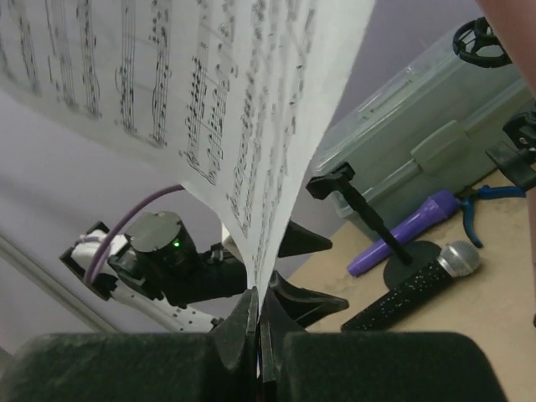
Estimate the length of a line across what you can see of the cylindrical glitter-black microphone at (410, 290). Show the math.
Real size ~ 4.1 cm
Opposite edges: (404, 281), (420, 305)
Size in the image = sqrt((420 - 404)**2 + (305 - 281)**2) = 29 px
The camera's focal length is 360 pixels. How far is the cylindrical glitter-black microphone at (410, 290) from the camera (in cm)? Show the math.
Distance from the camera = focal length * real size / size in the image = 360 * 4.1 / 29 = 50.9 cm
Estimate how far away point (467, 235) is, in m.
0.582
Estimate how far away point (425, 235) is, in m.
0.657
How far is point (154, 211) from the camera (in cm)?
86.0
